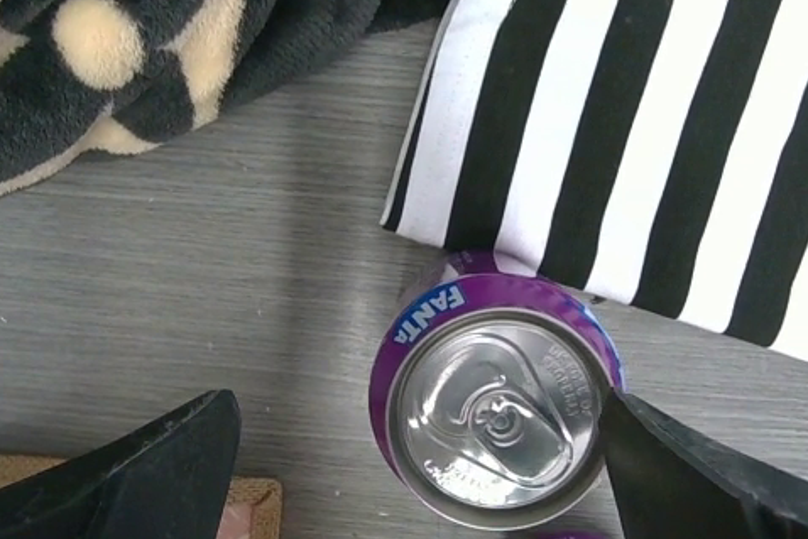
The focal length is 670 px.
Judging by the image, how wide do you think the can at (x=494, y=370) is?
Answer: 5.6 centimeters.
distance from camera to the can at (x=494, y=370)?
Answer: 15.3 centimeters.
